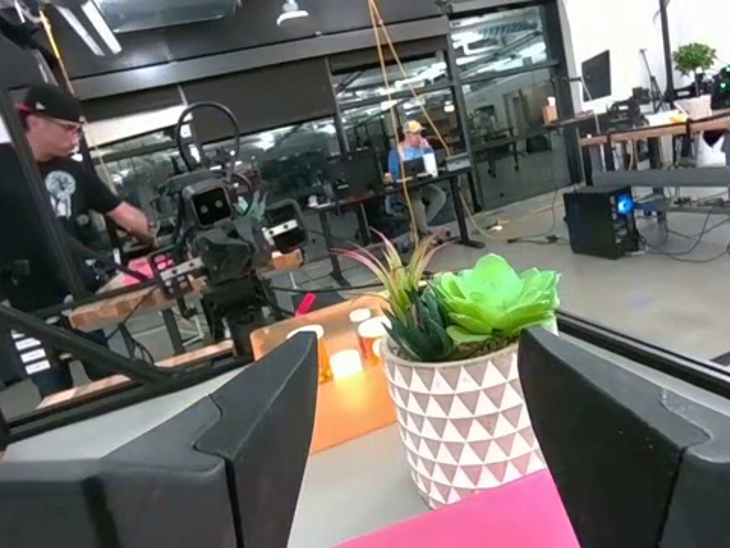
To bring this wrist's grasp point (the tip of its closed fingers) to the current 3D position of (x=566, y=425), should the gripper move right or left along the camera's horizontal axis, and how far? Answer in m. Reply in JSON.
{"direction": "right", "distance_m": 0.021}

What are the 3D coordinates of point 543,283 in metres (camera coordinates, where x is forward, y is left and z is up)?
(0.327, -0.119, -0.007)

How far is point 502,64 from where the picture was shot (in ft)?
15.977

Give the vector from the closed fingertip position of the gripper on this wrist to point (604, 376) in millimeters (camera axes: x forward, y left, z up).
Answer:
(-30, -24, 1)

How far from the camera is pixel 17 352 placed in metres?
1.656

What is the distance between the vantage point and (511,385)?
11.91 inches

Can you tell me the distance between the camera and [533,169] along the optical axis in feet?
16.621

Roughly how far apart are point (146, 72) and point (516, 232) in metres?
3.474

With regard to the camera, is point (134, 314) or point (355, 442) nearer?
point (355, 442)

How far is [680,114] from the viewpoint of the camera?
303.2 cm

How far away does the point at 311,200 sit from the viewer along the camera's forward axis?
454.6 cm

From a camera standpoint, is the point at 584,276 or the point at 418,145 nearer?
the point at 584,276

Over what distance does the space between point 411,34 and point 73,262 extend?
3.886m

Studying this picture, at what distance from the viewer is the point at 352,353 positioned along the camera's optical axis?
659mm

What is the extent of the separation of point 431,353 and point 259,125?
4489 millimetres

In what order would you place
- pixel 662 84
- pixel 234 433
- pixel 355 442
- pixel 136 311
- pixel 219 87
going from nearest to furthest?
pixel 234 433, pixel 355 442, pixel 136 311, pixel 662 84, pixel 219 87

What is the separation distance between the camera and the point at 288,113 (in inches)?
177.49

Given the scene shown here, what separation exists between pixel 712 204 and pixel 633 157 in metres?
0.650

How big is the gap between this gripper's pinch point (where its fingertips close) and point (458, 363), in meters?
0.201

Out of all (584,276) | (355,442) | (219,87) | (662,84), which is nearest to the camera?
(355,442)

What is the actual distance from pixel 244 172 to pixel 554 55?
5180mm

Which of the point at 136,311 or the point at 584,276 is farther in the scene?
the point at 584,276

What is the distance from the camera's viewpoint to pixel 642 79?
368.3 centimetres

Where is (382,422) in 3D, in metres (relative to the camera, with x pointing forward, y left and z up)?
(0.488, -0.017, -0.145)

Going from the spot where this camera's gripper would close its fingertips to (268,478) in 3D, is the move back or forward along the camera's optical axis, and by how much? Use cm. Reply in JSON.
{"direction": "back", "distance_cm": 3.6}

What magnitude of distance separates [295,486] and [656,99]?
4.067m

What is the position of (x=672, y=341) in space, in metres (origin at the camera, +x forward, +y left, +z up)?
(2.072, -1.323, -0.291)
